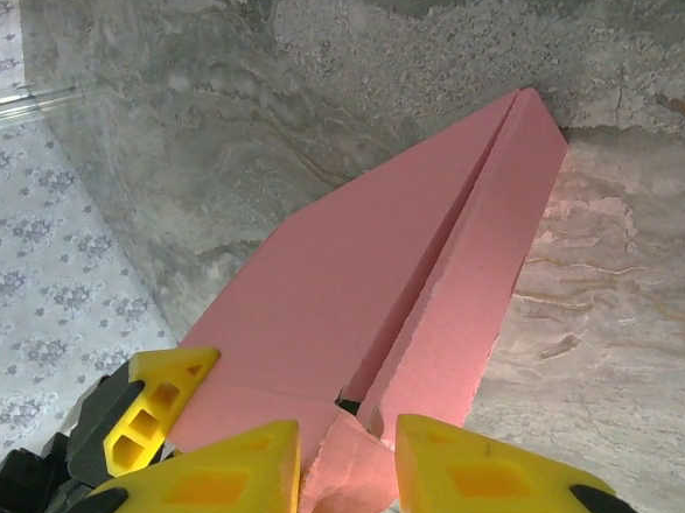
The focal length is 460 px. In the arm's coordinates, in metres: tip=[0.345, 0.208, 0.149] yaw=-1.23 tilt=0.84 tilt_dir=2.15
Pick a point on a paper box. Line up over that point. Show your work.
Paper box: pixel (368, 266)
Spot straight below the gripper: (427, 373)
Gap right in the image ≈ -0.042 m
Gap up in the image ≈ -0.003 m
Image right, in the arm's axes = (cos(yaw), sin(yaw)) = (cos(-1.23), sin(-1.23)) = (0.334, -0.942)
Image up, in the arm's axes = (-sin(yaw), cos(yaw)) = (0.942, 0.334)
Move = gap right * image right + gap up * image up = -0.042 * (0.334, -0.942) + (-0.003) * (0.942, 0.334) = (-0.017, 0.039) m
Target = tip + move = (0.345, 0.208) + (-0.017, 0.039) = (0.328, 0.247) m
Length of the move = sqrt((-0.017)^2 + 0.039^2) = 0.043 m
Lined up to begin with (within 0.02 m)? 0.043 >= 0.02, so no
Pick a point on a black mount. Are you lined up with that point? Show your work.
Black mount: pixel (100, 424)
Spot straight below the gripper: (427, 373)
Gap right in the image ≈ -0.102 m
Gap up in the image ≈ -0.064 m
Image right, in the arm's axes = (cos(yaw), sin(yaw)) = (cos(-1.23), sin(-1.23)) = (0.334, -0.942)
Image up, in the arm's axes = (-sin(yaw), cos(yaw)) = (0.942, 0.334)
Move = gap right * image right + gap up * image up = -0.102 * (0.334, -0.942) + (-0.064) * (0.942, 0.334) = (-0.094, 0.075) m
Target = tip + move = (0.345, 0.208) + (-0.094, 0.075) = (0.251, 0.283) m
Length of the move = sqrt((-0.094)^2 + 0.075^2) = 0.120 m
Lined up (within 0.02 m)? 0.120 >= 0.02, so no
